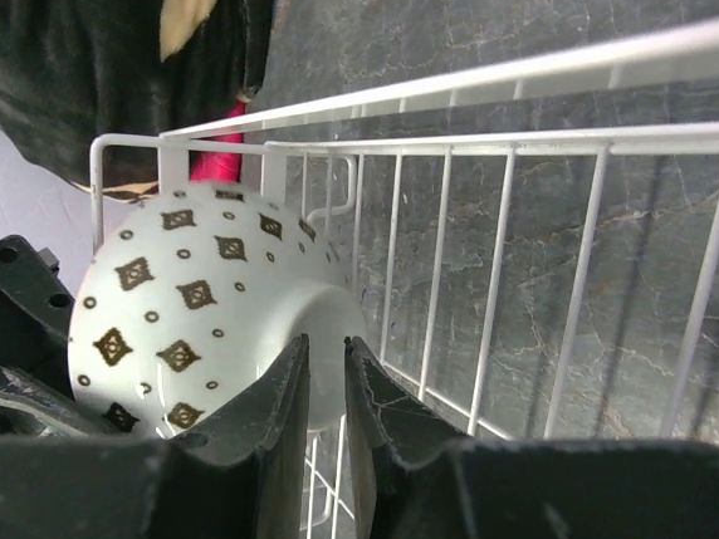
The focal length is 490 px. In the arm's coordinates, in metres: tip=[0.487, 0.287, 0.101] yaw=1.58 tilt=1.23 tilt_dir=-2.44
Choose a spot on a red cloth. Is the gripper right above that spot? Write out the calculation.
Red cloth: pixel (213, 166)
Where the gripper would land: (519, 331)
Gap right in the picture ~ -0.346 m
Gap up in the picture ~ 0.117 m
Picture right, in the arm's axes = (cos(yaw), sin(yaw)) = (cos(1.58), sin(1.58)) = (-0.009, 1.000)
Picture up, in the arm's axes = (-sin(yaw), cos(yaw)) = (-1.000, -0.009)
Move = gap right * picture right + gap up * picture up = -0.346 * (-0.009, 1.000) + 0.117 * (-1.000, -0.009) = (-0.114, -0.347) m
New position = tip + move = (0.487, 0.287) + (-0.114, -0.347) = (0.373, -0.060) m
Distance to move = sqrt((-0.114)**2 + (-0.347)**2) = 0.365 m
Lined up (within 0.02 m)? 0.365 >= 0.02, so no
